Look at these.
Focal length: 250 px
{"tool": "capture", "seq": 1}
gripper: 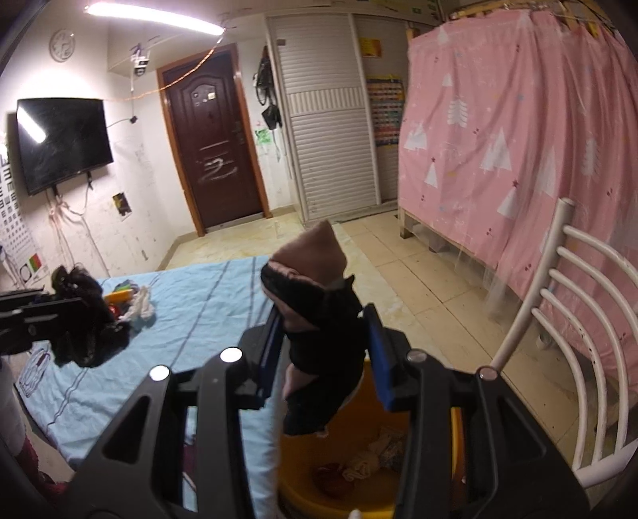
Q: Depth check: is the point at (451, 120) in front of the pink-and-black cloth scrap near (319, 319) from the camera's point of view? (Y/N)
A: N
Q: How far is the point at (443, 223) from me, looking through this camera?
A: 1.302m
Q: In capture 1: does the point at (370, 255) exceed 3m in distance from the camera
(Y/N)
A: N
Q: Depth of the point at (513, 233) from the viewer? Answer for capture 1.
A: 0.841m
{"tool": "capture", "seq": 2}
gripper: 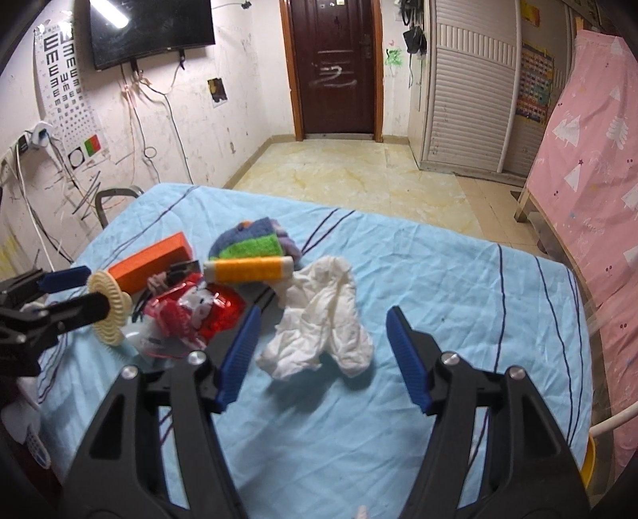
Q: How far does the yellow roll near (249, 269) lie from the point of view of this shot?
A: 0.147m
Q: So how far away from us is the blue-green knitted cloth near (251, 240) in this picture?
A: 0.168m
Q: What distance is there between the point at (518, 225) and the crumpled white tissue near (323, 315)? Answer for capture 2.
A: 1.793m
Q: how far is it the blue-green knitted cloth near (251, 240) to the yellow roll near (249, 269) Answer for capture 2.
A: 0.030m
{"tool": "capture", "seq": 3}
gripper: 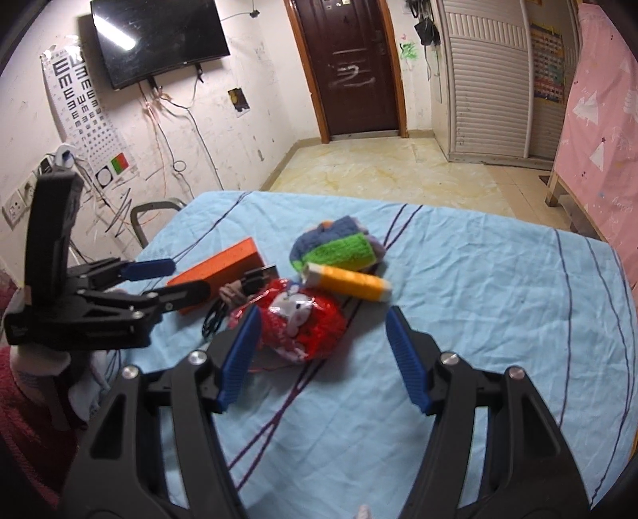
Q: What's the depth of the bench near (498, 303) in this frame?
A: 0.135m
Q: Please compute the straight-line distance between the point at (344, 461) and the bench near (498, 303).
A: 0.138m
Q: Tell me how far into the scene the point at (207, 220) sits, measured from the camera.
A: 0.288m
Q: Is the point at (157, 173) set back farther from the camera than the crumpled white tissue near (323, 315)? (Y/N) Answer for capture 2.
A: Y
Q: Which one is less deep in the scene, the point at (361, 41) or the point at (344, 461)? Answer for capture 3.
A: the point at (344, 461)
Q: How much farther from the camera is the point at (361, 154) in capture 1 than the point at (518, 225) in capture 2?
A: 0.746m
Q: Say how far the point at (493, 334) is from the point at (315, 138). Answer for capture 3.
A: 2.649m
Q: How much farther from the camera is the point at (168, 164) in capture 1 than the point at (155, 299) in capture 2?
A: 2.004m
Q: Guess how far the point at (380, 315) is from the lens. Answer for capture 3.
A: 0.154m
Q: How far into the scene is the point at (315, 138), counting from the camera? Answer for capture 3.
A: 2.441m
